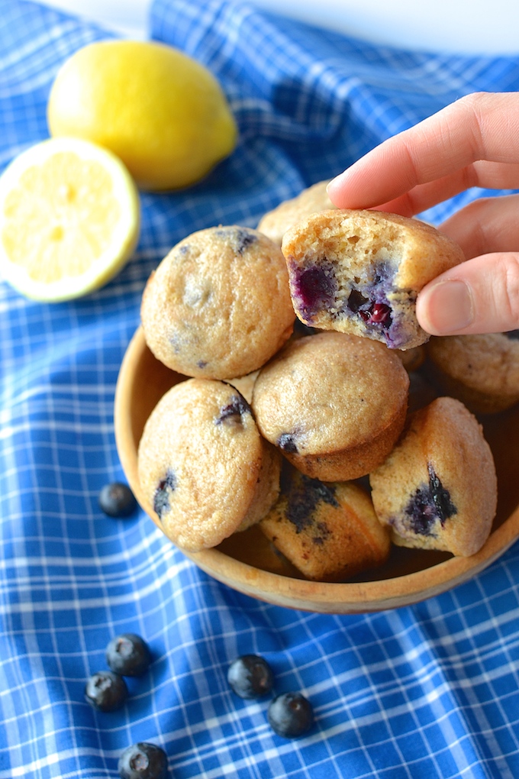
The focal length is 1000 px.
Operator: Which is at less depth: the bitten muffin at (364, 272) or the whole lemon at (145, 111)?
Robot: the bitten muffin
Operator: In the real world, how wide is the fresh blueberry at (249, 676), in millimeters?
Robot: around 15 mm
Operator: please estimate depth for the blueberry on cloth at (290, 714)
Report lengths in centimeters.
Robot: around 31.5 cm
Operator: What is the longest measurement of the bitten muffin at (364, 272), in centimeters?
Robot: around 4.9 cm
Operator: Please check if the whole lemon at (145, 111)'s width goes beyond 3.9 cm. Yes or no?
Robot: yes
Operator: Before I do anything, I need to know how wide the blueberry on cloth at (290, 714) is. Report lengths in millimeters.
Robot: around 14 mm
